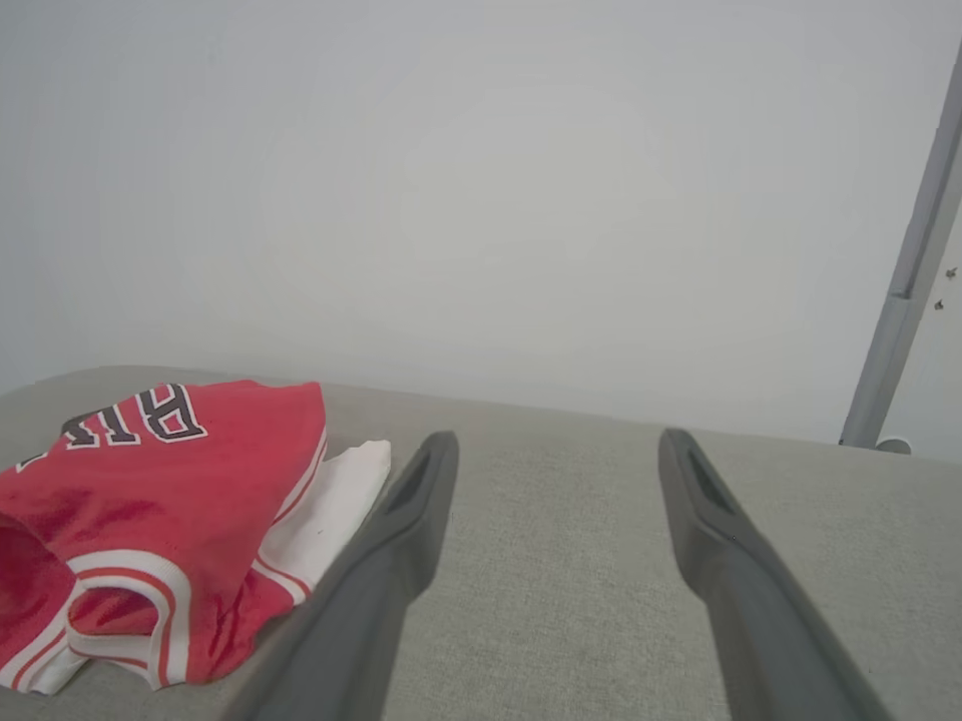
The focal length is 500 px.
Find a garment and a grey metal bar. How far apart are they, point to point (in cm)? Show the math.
Garment: at (122, 554), depth ~ 20.5 cm
Grey metal bar: at (960, 123), depth ~ 48.0 cm
Difference in the image plane ~ 67.7 cm
Depth difference = 48.0 - 20.5 = 27.5 cm
Total distance = sqrt(difference in the image plane**2 + depth difference**2) = sqrt(67.7**2 + 27.5**2) = 73.1 cm
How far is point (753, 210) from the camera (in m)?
0.527
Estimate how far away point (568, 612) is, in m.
0.269
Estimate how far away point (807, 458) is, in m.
0.419
